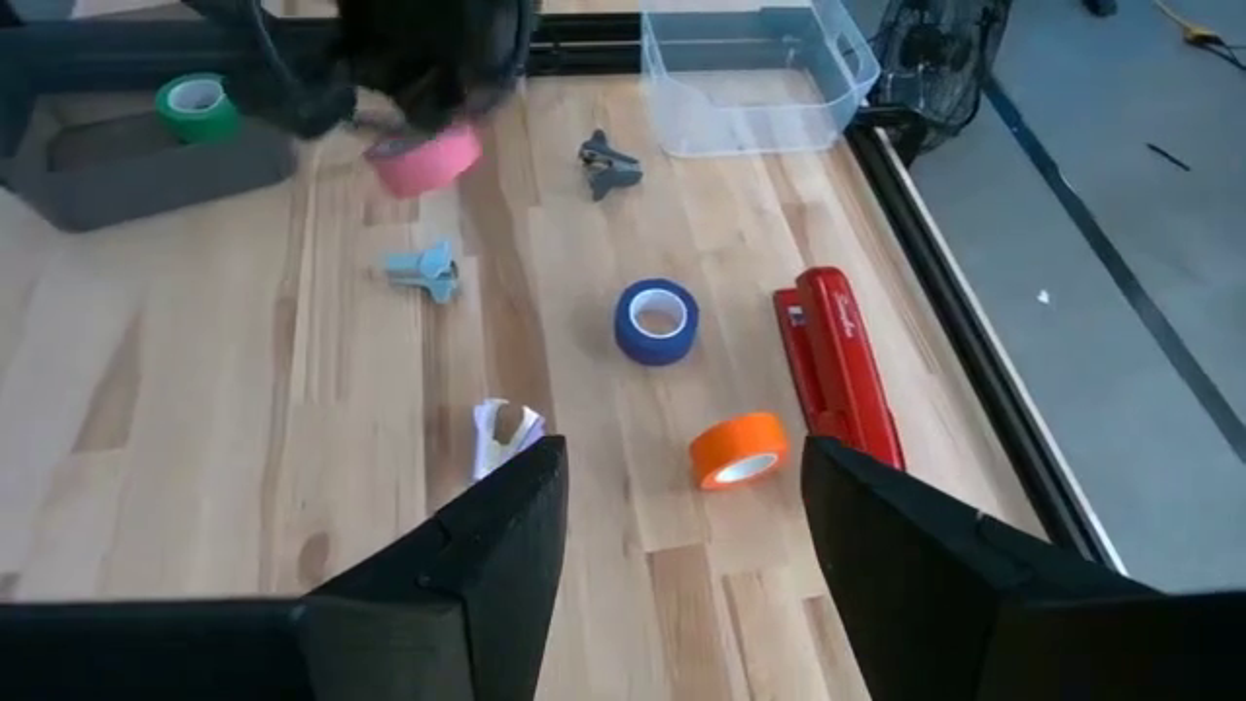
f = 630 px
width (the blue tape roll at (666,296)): 6.0 cm
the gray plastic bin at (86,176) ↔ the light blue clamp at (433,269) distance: 25.0 cm
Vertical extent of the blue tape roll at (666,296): 2.6 cm
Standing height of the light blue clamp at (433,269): 2.9 cm
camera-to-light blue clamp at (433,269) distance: 45.9 cm
